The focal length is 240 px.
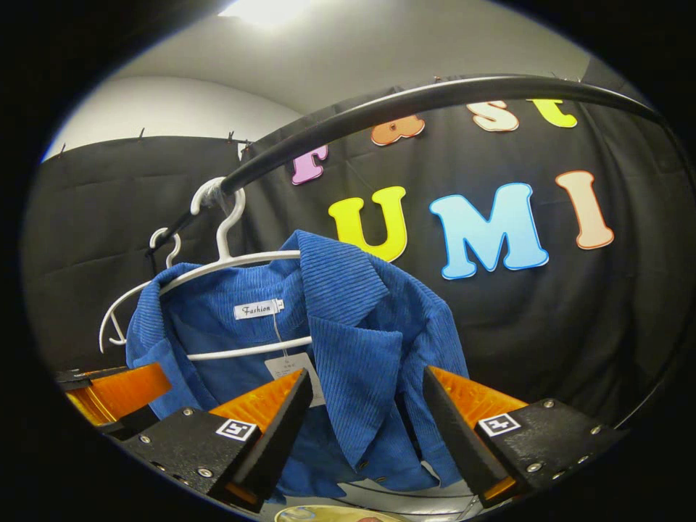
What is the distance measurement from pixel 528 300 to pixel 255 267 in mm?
732

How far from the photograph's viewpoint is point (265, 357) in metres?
0.204

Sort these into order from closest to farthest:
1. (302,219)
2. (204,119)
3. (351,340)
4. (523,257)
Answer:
(351,340) → (523,257) → (302,219) → (204,119)

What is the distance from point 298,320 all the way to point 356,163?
814 millimetres

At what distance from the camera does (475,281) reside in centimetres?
63.6

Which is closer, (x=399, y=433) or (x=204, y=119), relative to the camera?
(x=399, y=433)

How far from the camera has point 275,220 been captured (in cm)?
103.7

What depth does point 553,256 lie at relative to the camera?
50.9 cm

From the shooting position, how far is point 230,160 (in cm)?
110.5

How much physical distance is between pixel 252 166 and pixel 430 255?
0.663 metres

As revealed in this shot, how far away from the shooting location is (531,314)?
540 mm

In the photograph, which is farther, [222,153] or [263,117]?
[263,117]

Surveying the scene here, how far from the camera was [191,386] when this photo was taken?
0.158 m

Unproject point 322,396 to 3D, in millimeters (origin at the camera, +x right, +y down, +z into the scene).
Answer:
(-30, 161, 205)

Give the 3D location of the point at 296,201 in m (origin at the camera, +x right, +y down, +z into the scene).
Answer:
(-0.228, -0.296, 0.986)

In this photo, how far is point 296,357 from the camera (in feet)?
0.675

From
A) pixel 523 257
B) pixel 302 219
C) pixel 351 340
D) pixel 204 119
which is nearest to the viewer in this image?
pixel 351 340

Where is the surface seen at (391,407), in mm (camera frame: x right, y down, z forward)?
(41, 165, 187)

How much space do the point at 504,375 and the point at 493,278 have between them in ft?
1.285

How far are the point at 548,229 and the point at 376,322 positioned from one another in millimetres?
699

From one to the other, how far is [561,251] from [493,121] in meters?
0.568

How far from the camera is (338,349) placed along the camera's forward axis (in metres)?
0.170
